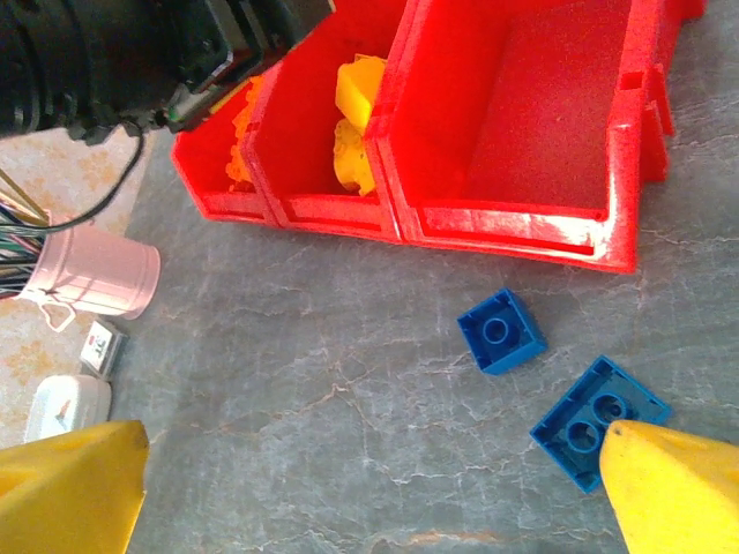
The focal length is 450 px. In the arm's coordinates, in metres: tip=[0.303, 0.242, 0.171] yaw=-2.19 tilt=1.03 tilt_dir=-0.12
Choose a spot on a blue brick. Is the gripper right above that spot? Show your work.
Blue brick: pixel (606, 395)
Where the gripper would land: (574, 451)
Gap right in the image ≈ 0.017 m
Gap up in the image ≈ 0.022 m
Image right, in the arm's axes = (cos(yaw), sin(yaw)) = (cos(-2.19), sin(-2.19)) = (-0.580, -0.814)
Image up, in the arm's axes = (-sin(yaw), cos(yaw)) = (0.814, -0.580)
Move = gap right × image right + gap up × image up = 0.017 × (-0.580, -0.814) + 0.022 × (0.814, -0.580) = (0.008, -0.027) m
New position = tip + move = (0.303, 0.242) + (0.008, -0.027) = (0.311, 0.215) m
Distance to move = √(0.008² + (-0.027)²) = 0.028 m
Lined up (within 0.02 m)? 0.028 ≥ 0.02, so no
